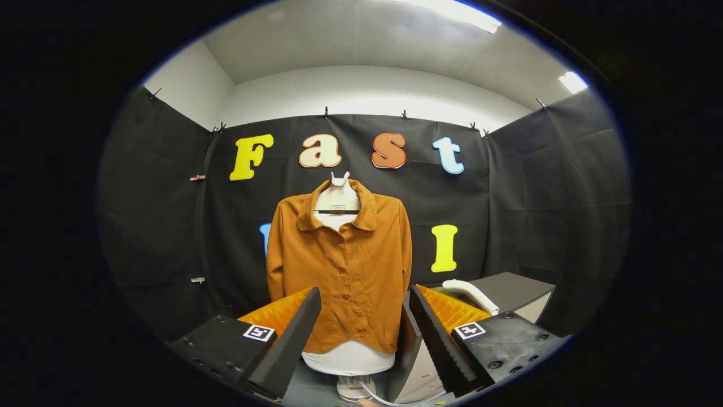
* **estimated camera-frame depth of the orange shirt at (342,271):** 48.2 centimeters
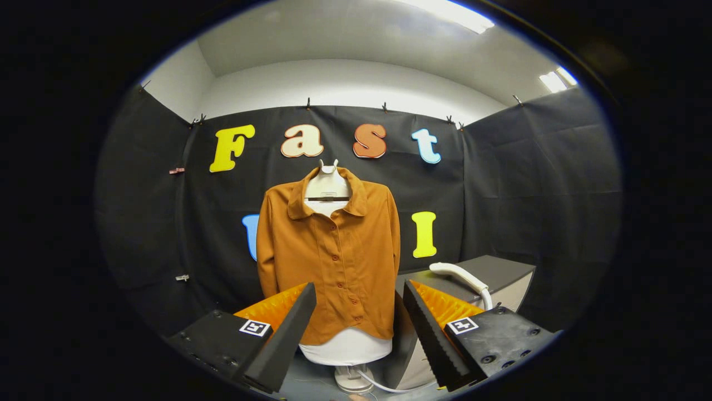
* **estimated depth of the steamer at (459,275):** 49.5 centimeters
